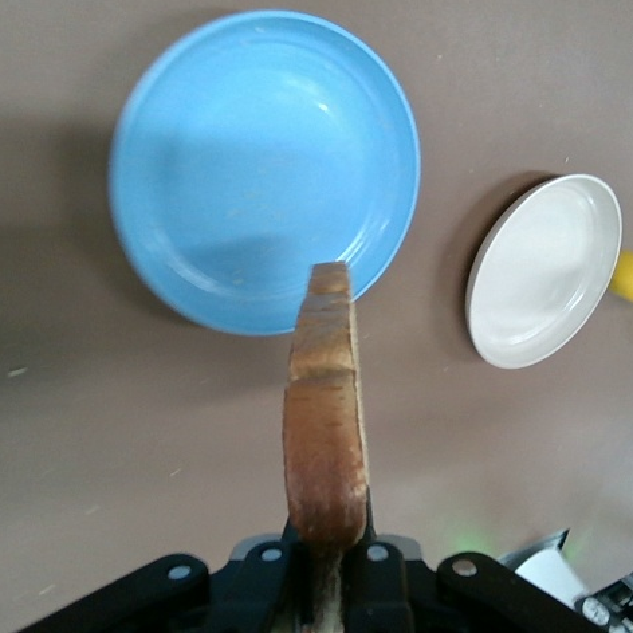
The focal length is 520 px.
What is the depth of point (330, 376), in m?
0.121
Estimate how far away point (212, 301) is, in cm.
34.7
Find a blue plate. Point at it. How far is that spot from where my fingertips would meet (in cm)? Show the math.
Where the fingertips would meet: at (333, 513), depth ≈ 16.4 cm
Blue plate: at (264, 146), depth ≈ 32.6 cm
Forward = object depth - fingertip depth = 32.6 - 16.4 = 16.2 cm
Right of the fingertips ≈ -5.4 cm
Down from the fingertips ≈ -16.9 cm
Distance = √(forward² + right² + down²) = √(16.2² + (-5.4)² + (-16.9)²) = 24.0 cm
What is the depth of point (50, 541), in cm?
37.7
